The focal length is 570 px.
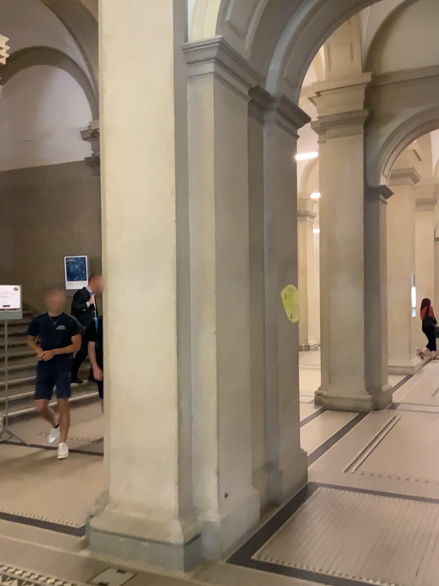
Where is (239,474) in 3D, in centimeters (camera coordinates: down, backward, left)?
(123, -385, -14)

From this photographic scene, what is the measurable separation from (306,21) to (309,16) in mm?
47

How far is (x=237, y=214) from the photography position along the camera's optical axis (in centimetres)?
390

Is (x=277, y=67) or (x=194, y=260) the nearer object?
(x=194, y=260)

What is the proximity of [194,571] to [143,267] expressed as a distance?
1.85 metres

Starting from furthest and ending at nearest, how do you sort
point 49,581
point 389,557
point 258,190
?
1. point 258,190
2. point 389,557
3. point 49,581

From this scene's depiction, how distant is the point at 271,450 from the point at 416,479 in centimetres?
133

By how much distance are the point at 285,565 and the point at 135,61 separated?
325 cm

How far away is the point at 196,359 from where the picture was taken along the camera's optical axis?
3.62 meters

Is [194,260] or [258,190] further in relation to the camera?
[258,190]

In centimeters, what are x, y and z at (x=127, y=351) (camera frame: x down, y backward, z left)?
(37, -365, 59)

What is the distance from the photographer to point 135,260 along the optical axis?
3.63 meters

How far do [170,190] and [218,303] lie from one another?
2.60ft

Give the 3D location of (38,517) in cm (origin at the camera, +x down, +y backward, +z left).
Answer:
(166, -423, 134)

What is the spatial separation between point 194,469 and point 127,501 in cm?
48

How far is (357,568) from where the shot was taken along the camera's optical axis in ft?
11.0

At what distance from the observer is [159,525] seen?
3514 mm

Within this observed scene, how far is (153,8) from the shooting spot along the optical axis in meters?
3.56

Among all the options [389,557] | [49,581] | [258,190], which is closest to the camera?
[49,581]

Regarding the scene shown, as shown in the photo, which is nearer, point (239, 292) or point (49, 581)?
point (49, 581)

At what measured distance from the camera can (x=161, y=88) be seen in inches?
139

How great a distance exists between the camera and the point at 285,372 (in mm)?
4679

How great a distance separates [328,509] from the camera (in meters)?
4.31
